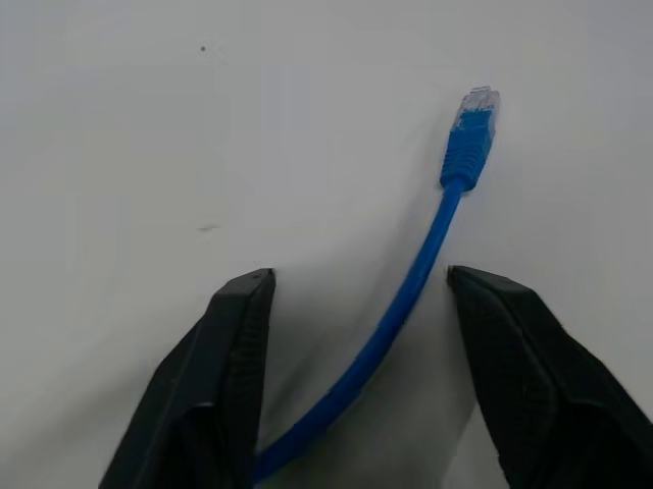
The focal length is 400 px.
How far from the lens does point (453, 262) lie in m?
0.10

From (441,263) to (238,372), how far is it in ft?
0.19

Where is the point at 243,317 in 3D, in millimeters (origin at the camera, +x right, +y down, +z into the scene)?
(-14, 13, 73)

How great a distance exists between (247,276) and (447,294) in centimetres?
4.8

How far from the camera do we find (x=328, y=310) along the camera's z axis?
0.10 meters

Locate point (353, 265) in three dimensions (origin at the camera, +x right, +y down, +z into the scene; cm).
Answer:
(0.8, 0.5, 10.3)

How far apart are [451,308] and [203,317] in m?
0.06

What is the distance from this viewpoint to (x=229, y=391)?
0.206ft

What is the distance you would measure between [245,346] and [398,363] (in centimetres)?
3.9

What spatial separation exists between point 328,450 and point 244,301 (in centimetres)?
3.9

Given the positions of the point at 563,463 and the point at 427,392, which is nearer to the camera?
the point at 563,463

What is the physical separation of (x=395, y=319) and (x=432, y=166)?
4.8 centimetres

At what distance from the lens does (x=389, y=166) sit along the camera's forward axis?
0.12 m

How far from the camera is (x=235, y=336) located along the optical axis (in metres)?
0.07

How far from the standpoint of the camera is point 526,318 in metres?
0.07

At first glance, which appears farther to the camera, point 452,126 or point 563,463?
point 452,126

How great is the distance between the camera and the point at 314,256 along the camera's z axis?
105mm

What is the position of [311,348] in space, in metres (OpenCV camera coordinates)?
(-0.002, 0.025, 0.095)

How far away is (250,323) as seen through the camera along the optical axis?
0.07 meters

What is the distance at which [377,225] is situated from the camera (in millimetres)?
107

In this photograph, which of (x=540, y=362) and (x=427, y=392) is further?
(x=427, y=392)
